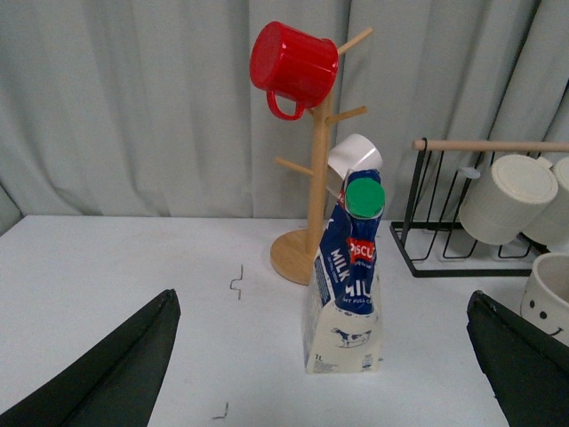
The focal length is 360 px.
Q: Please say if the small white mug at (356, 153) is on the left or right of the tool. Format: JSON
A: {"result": "right"}
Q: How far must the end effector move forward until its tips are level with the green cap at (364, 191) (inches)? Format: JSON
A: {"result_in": 6.1}
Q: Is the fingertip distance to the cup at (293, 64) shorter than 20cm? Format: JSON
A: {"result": false}
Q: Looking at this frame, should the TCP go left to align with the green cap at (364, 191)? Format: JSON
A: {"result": false}
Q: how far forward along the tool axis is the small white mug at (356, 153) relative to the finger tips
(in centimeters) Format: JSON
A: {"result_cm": 36.5}
